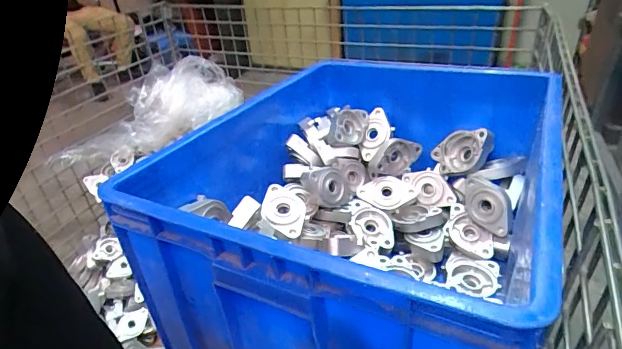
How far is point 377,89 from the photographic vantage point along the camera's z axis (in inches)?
29.74

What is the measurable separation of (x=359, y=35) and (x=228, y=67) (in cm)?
47.5

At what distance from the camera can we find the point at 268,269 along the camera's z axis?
13.16 inches

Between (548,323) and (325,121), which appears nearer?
(548,323)

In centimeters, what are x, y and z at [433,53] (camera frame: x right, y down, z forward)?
(36.3, -35.8, 118.8)

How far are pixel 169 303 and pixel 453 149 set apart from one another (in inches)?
20.44

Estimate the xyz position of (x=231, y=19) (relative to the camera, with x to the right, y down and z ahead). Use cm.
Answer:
(-24.3, -47.6, 123.0)

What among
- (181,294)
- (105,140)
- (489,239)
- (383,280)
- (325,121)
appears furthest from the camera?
(105,140)

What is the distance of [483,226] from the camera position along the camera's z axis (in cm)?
65.4

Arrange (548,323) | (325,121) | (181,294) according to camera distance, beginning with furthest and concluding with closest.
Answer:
1. (325,121)
2. (181,294)
3. (548,323)

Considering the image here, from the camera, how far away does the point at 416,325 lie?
0.914 feet

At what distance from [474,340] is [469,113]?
0.574 metres

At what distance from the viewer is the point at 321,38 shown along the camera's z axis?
122.2 cm

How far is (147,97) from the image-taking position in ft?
4.150

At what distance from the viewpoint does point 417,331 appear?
11.01 inches

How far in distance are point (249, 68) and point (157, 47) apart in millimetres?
345

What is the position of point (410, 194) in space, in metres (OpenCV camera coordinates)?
(0.175, 0.034, 0.704)

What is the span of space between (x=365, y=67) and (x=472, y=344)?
1.878ft

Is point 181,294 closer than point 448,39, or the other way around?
point 181,294

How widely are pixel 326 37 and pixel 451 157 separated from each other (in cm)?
65.9

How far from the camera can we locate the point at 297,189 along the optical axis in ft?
2.117

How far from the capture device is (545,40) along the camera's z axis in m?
1.030

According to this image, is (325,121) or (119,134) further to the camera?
(119,134)
